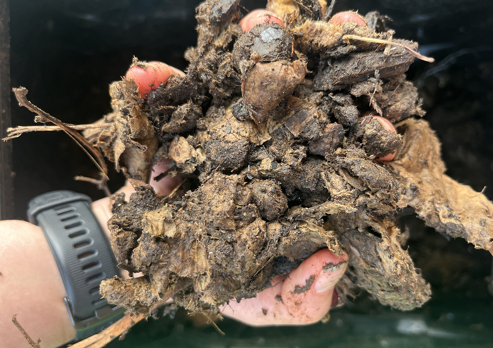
Edge to edge, the black wristwatch spans 2.4 centimeters.
Tip to tip, the piece of bark at (363, 67) measures about 3.8 centimeters.
The object referred to as the thin stick at (69, 131) is roughly 5.2 centimeters long.
As for the black wristwatch and the piece of bark at (363, 67), the farther away is the black wristwatch.
